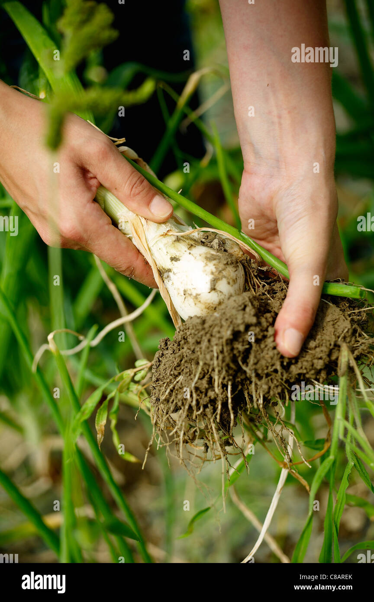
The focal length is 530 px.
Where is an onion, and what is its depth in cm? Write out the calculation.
Pixel: (182, 258)
Endpoints: (96, 194), (236, 294)
Span in pixels = √((236 − 96)² + (294 − 194)²) = 172 px
True span ≈ 9.5 cm
Depth = focal length × true span / span in pixels = 530 × 9.5 / 172 = 29.3 cm
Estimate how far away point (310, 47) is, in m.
0.30
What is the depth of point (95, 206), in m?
0.31
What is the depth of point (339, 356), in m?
0.26
